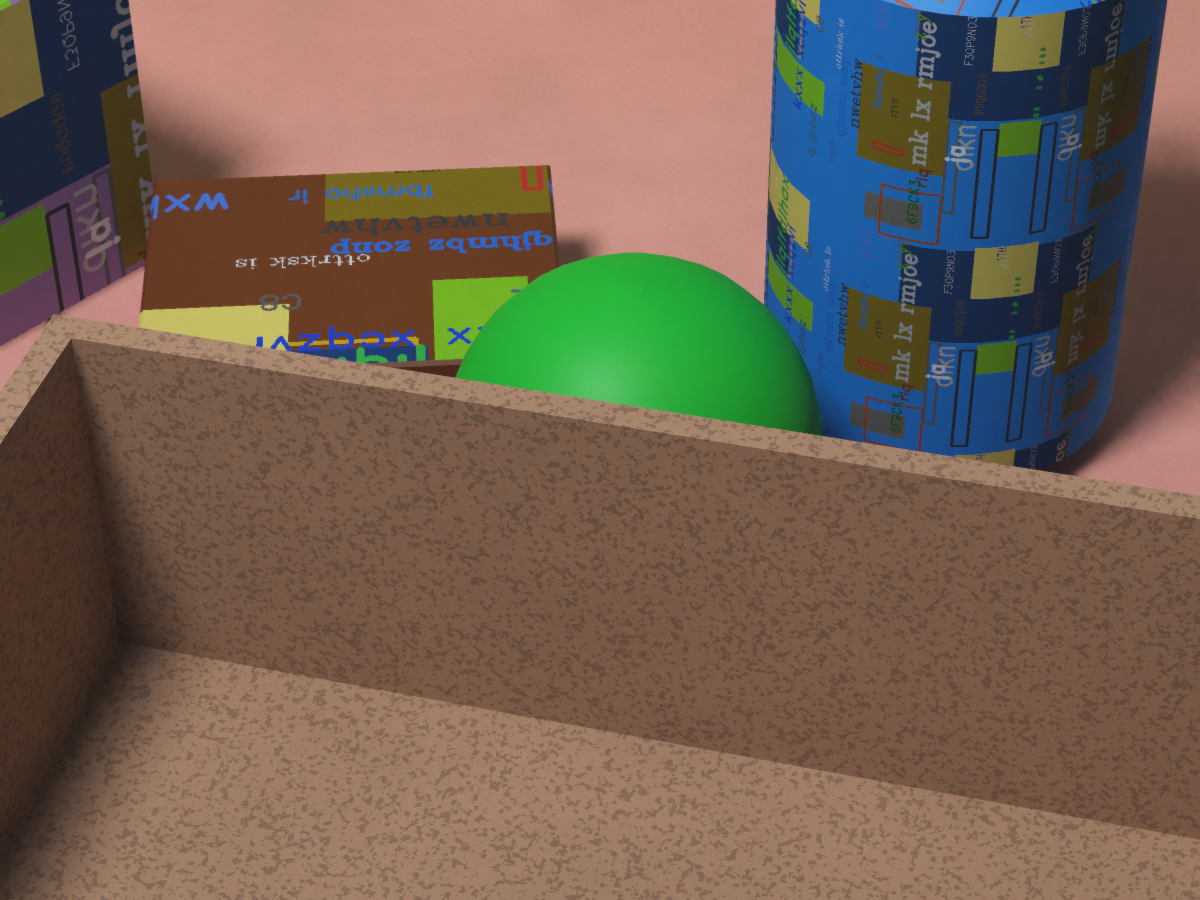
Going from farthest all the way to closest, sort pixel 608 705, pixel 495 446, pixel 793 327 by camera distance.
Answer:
pixel 793 327 → pixel 608 705 → pixel 495 446

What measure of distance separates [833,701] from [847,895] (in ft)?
0.11

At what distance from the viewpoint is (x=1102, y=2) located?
1.615 ft

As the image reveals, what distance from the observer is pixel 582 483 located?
47.2 centimetres

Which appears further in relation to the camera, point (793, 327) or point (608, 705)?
point (793, 327)

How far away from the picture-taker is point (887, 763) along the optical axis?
0.49 m

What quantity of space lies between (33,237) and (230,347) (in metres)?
0.13

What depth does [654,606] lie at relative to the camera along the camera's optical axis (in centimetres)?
48.6

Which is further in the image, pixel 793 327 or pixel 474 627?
pixel 793 327

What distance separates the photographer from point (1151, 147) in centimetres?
66.3

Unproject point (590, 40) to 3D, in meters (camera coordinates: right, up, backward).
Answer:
(-0.002, 0.103, -0.701)

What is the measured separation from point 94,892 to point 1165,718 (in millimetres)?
185

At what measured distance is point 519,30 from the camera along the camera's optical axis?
70.5cm

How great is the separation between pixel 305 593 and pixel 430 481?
0.04 metres

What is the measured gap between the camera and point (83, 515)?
0.50 meters

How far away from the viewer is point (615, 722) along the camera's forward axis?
507 mm

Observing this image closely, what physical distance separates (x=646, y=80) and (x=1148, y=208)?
128 mm

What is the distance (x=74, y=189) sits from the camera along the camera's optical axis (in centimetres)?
60.0

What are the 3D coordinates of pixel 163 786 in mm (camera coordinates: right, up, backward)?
(-78, -60, -499)

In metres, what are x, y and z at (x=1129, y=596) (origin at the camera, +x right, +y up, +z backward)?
(0.087, -0.024, -0.457)

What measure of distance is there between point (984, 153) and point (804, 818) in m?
0.12

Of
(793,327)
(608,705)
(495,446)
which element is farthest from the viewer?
(793,327)

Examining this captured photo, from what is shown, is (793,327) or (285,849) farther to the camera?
(793,327)
